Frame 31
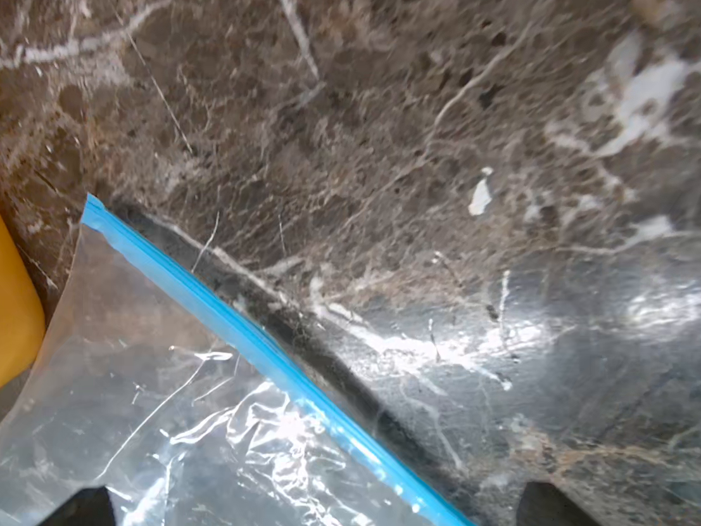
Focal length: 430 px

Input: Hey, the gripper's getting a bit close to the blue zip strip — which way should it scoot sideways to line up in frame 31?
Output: left
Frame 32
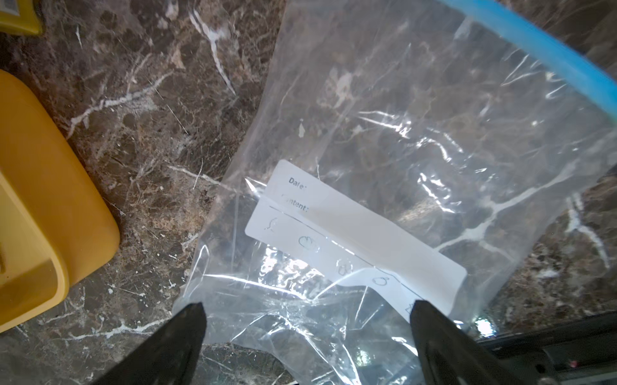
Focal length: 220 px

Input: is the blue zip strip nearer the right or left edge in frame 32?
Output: right
